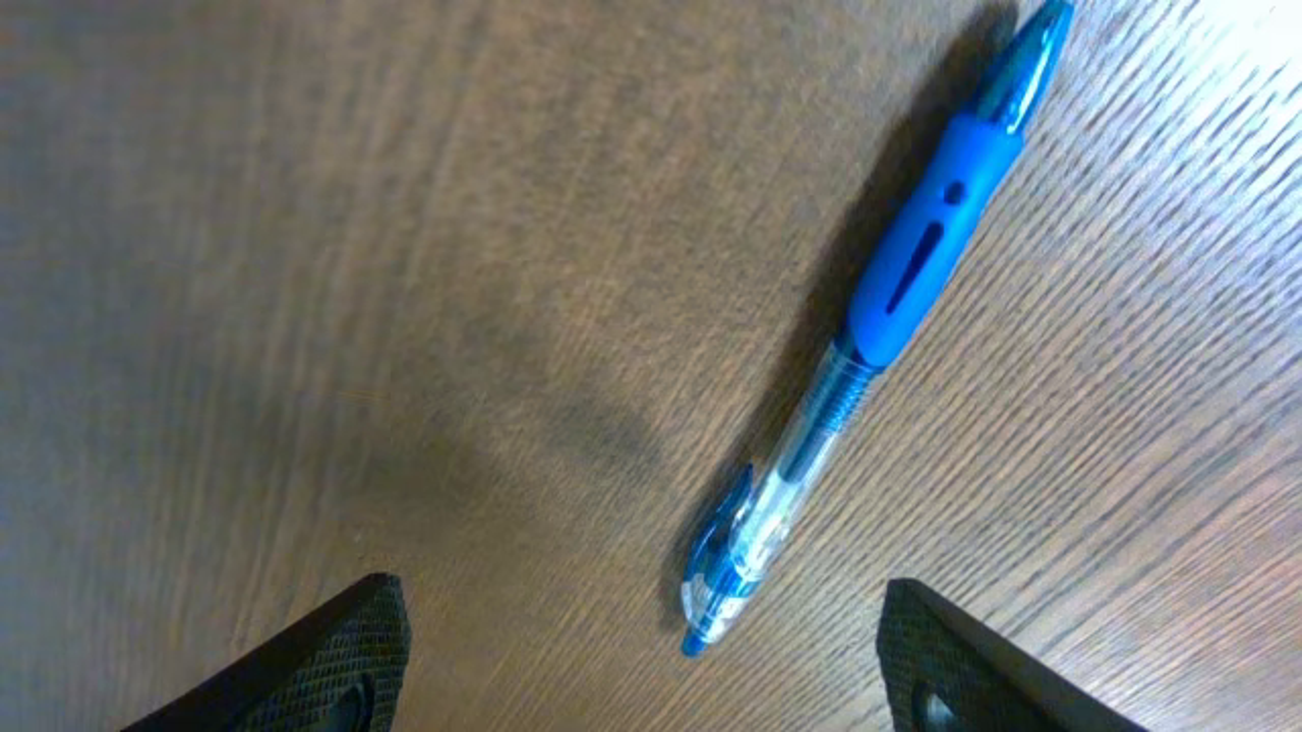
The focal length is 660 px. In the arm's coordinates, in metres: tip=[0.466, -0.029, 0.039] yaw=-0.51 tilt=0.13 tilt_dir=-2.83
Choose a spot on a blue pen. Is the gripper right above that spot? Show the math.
Blue pen: at (747, 527)
Spot straight below the gripper: (665, 421)
Offset right in the image ≈ 0.018 m
Offset up in the image ≈ -0.020 m
Image right, in the arm's axes = (cos(yaw), sin(yaw)) = (cos(-0.51), sin(-0.51)) = (0.873, -0.488)
Image up, in the arm's axes = (-sin(yaw), cos(yaw)) = (0.488, 0.873)
Move = offset right · image right + offset up · image up = 0.018 · (0.873, -0.488) + (-0.020) · (0.488, 0.873) = (0.006, -0.026) m
Target = tip + move = (0.466, -0.029) + (0.006, -0.026) = (0.472, -0.055) m
Length of the move = √(0.006² + (-0.026)²) = 0.027 m
Lined up (within 0.02 m)? 0.027 ≥ 0.02, so no
